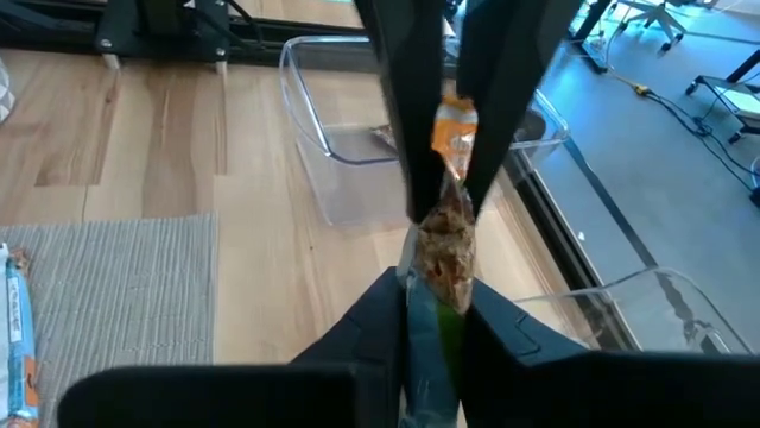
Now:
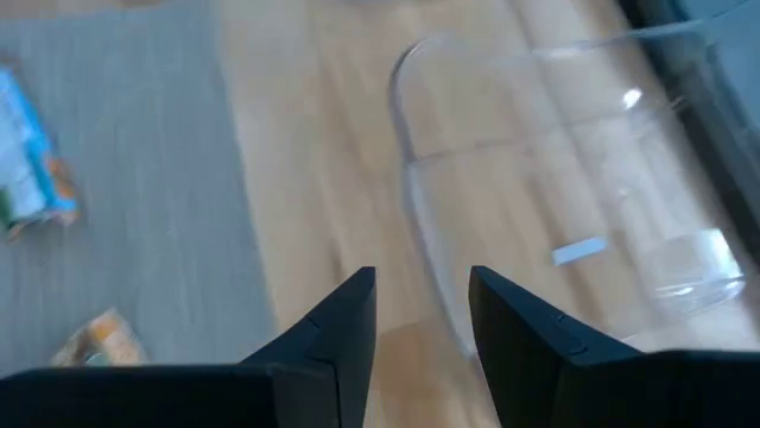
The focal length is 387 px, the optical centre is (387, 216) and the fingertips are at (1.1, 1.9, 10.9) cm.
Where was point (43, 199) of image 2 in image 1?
[8, 407]
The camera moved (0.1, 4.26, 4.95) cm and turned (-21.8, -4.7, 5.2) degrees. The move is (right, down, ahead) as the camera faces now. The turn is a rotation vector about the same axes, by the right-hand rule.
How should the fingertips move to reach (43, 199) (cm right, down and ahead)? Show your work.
In image 1: (8, 407)
Lens distortion: small
With the camera's turn undone = (8, 407) rotated by (21.8, 4.7, -5.2) degrees = (111, 265)
Parallax in x = 111 - 43 = 68 px
Pixels from centre = 111 - 387 = -276 px
Depth = (focal length × move right - pixels from centre × move ahead) / parallax = (387 × 0.1 - (-276) × 4.95) / 68 = (38.7 - (-1366.2)) / 68 = 1404.9 / 68 = 20.7 cm
Right of the camera ≈ -18.7 cm
Down from the camera ≈ -0.9 cm
Offset = (right, down, depth) - fingertips = (-18.7, -0.9, 20.7) - (1.1, 1.9, 10.9) = (-19.8, -2.8, 9.8) cm
If I closed now, would that point be between the fingertips? no
